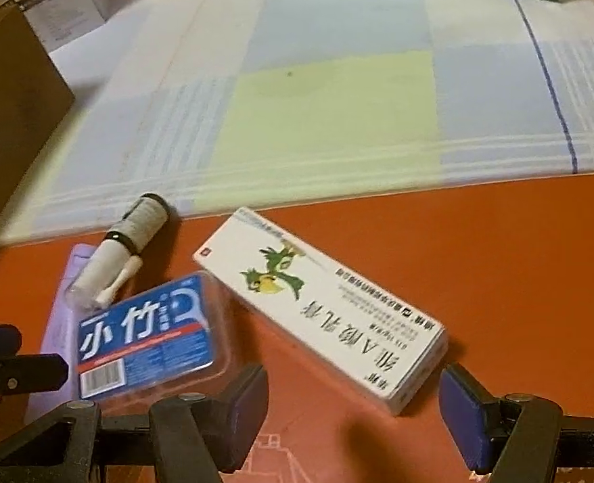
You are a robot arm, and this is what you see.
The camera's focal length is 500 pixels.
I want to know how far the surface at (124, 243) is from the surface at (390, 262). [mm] 144mm
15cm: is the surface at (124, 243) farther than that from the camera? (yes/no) yes
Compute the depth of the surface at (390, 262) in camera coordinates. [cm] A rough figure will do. 25cm
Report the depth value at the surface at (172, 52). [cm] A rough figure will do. 44cm
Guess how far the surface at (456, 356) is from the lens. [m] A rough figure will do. 0.21m
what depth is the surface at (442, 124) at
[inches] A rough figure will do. 11in
